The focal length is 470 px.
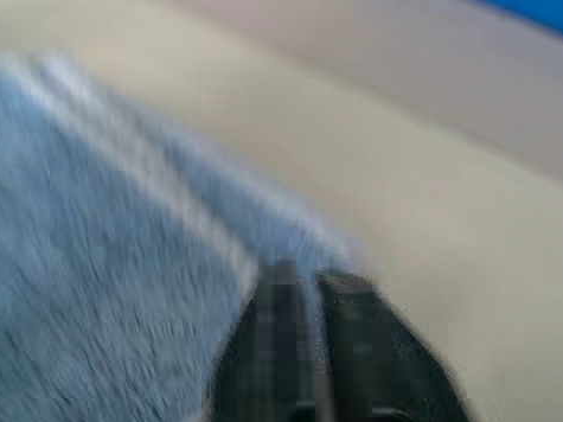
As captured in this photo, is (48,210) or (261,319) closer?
(261,319)

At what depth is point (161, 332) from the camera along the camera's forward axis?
9.9 centimetres

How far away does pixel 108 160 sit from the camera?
0.128 m

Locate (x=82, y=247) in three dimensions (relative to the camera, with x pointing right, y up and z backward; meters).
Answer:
(-0.048, -0.009, -0.111)

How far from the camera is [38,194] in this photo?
119mm

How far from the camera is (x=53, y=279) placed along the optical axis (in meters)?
0.106

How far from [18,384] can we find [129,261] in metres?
0.034

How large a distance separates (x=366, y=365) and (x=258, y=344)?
1.5 centimetres

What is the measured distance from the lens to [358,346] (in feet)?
0.222

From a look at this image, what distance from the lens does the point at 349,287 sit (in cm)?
8.2

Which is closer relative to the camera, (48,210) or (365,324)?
(365,324)

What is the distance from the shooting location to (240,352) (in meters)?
0.066

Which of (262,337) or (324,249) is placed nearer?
(262,337)

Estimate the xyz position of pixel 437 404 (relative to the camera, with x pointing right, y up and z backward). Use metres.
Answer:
(0.021, -0.026, -0.062)

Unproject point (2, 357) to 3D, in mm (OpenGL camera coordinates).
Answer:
(-59, -31, -95)

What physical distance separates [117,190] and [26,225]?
24 mm

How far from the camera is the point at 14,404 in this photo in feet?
0.294

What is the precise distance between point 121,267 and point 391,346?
0.067 m

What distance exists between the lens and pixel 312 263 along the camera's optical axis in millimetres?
117

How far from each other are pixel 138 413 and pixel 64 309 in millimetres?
30

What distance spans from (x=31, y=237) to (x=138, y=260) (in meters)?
0.027
